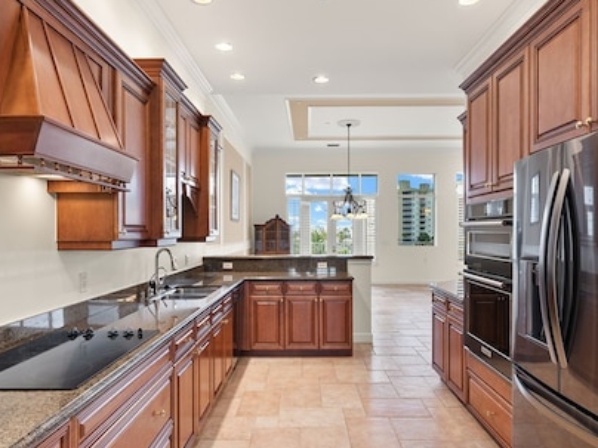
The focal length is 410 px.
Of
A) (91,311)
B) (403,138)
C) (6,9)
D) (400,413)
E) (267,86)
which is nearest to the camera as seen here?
(6,9)

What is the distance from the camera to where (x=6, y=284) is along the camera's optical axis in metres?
1.85

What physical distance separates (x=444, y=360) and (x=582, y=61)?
8.76 feet

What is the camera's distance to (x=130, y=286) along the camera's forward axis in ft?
10.3

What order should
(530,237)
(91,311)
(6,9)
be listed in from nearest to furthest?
(6,9) < (530,237) < (91,311)

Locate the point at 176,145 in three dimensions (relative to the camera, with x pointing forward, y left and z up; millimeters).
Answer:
(3290, 955, 610)

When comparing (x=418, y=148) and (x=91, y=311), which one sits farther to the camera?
(x=418, y=148)

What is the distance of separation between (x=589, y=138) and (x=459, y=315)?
198cm

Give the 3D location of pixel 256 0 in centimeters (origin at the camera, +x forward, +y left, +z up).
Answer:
(305, 30, 160)

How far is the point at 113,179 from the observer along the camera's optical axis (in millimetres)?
2101

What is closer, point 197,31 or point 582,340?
point 582,340

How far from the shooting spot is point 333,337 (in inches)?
187

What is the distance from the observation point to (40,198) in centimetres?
212

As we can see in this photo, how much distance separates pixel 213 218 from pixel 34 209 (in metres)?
2.44

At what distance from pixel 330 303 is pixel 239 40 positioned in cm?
288

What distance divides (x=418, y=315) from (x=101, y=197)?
594 cm

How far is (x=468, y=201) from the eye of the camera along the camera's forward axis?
329cm

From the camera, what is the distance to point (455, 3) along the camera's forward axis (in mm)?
3092

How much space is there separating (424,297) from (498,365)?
629cm

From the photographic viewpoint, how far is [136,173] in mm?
2626

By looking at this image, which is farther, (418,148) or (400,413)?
(418,148)

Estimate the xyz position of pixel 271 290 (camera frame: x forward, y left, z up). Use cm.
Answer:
(473, 31, -78)

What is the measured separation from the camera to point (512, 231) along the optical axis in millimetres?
2393
